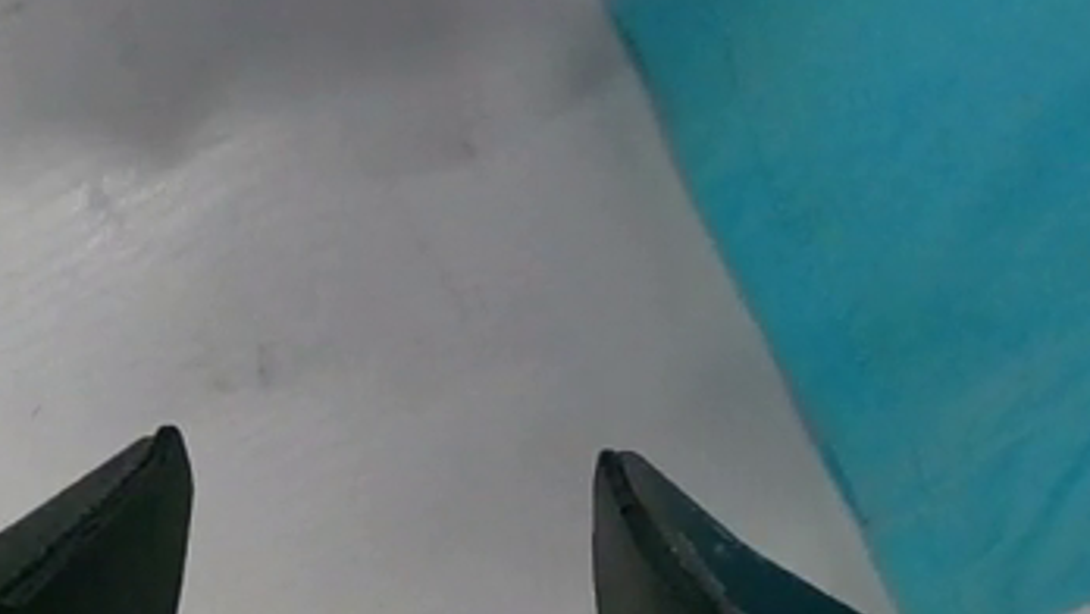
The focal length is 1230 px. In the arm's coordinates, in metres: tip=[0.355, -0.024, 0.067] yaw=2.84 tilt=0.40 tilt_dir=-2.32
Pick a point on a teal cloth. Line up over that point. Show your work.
Teal cloth: pixel (1050, 92)
Going straight down, the gripper lands at: (339, 262)
Offset right in the picture ~ 0.115 m
Offset up in the picture ~ 0.024 m
Picture right, in the arm's axes = (cos(yaw), sin(yaw)) = (cos(2.84), sin(2.84)) = (-0.955, 0.297)
Picture up, in the arm's axes = (-sin(yaw), cos(yaw)) = (-0.297, -0.955)
Move = offset right * picture right + offset up * picture up = 0.115 * (-0.955, 0.297) + 0.024 * (-0.297, -0.955) = (-0.117, 0.011) m
Target = tip + move = (0.355, -0.024) + (-0.117, 0.011) = (0.238, -0.013) m
Length of the move = sqrt((-0.117)**2 + 0.011**2) = 0.118 m
Already lined up (within 0.02 m)? 0.118 >= 0.02, so no
